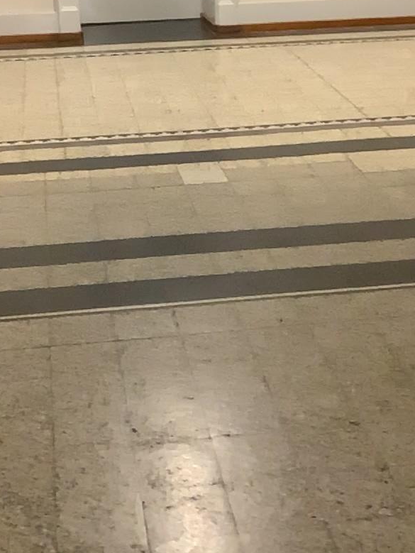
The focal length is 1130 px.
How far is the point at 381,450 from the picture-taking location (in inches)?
115

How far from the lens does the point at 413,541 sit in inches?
102

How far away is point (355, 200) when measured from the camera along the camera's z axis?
182 inches

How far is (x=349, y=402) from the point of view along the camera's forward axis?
3.15 m

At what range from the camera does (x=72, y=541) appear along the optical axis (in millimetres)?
2604

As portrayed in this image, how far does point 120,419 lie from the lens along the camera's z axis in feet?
10.1

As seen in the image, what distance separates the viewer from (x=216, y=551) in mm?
2571

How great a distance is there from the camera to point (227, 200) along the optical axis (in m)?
4.66

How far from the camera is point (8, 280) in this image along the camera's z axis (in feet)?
13.0

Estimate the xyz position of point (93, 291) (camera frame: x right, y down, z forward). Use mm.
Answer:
(-384, 47, 3875)
